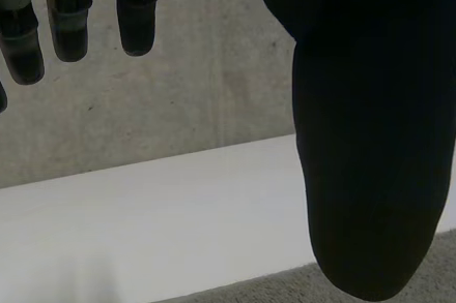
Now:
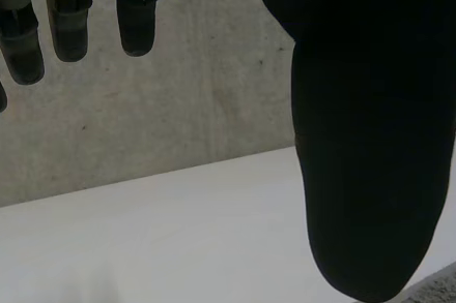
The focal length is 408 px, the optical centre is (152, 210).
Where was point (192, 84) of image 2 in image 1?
[202, 65]
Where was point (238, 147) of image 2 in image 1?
[247, 132]
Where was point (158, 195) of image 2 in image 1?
[165, 180]
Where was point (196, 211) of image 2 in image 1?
[205, 196]
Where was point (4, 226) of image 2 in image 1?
[8, 208]
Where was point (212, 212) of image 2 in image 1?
[222, 198]
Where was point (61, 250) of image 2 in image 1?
[67, 234]
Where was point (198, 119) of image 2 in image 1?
[207, 102]
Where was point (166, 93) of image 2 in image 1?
[175, 74]
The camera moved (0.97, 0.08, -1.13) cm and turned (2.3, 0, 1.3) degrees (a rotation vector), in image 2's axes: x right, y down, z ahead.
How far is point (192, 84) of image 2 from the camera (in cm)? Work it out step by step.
Match in image 1: (202, 65)
Lens distortion: small
Without the rotation = (202, 65) rotated by (-2.3, 0, -1.3) degrees = (198, 82)
Disparity in x = 198 − 192 = 6 px, too small to triangulate
Estimated depth ≈ 66.3 cm
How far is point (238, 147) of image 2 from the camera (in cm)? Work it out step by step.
Match in image 1: (247, 132)
Lens distortion: small
Without the rotation = (247, 132) rotated by (-2.3, 0, -1.3) degrees = (245, 147)
Disparity in x = 245 − 238 = 7 px, too small to triangulate
Estimated depth ≈ 71.3 cm
